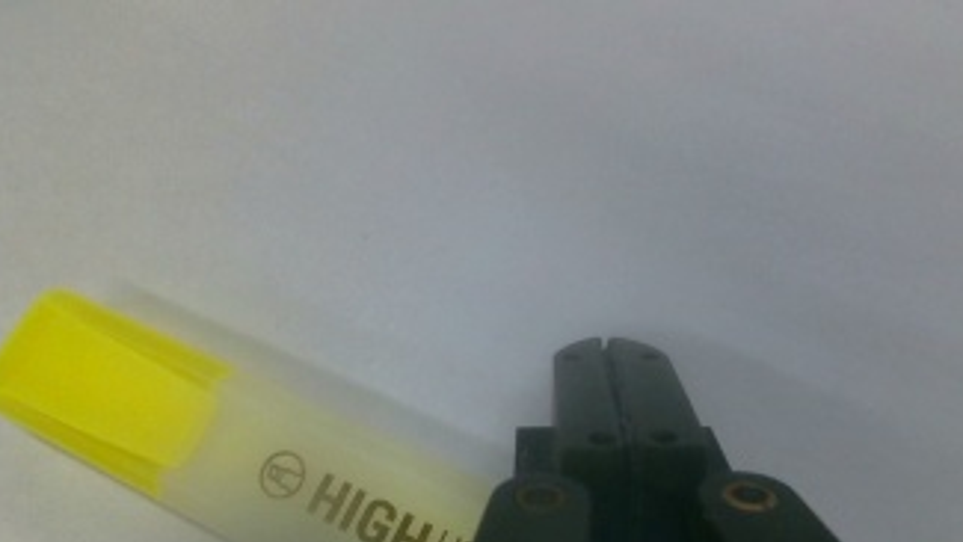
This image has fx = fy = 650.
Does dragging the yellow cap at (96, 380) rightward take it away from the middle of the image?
no
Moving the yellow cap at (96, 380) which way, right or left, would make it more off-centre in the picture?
left
